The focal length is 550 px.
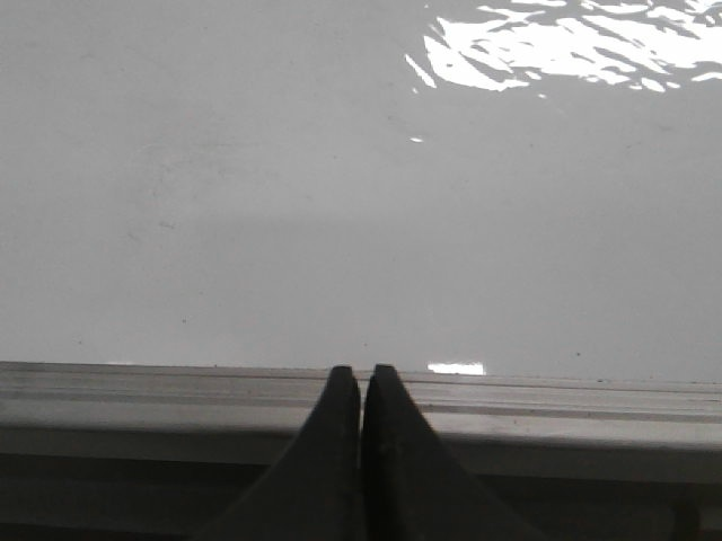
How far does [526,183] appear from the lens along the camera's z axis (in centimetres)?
18.1

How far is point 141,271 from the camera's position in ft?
0.62

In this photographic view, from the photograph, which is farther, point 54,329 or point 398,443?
point 54,329

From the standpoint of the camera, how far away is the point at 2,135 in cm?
19.6

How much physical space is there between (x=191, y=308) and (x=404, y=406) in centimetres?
11.1

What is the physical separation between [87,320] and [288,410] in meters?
0.07

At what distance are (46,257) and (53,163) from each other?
3.2 centimetres

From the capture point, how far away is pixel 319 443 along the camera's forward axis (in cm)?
8.3

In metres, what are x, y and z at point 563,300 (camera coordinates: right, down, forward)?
(0.064, 0.017, 0.177)

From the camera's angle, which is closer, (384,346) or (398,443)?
(398,443)

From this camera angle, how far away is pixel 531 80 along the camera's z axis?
0.18 meters

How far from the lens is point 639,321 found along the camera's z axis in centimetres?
17.4

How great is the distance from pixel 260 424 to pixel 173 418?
2.7cm

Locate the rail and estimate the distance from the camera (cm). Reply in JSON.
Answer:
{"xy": [170, 389], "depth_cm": 17.9}

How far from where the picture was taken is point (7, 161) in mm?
195

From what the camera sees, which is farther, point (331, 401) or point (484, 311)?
point (484, 311)

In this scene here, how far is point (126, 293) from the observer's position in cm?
18.8

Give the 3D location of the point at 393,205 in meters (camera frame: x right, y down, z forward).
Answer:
(0.010, -0.014, 0.184)
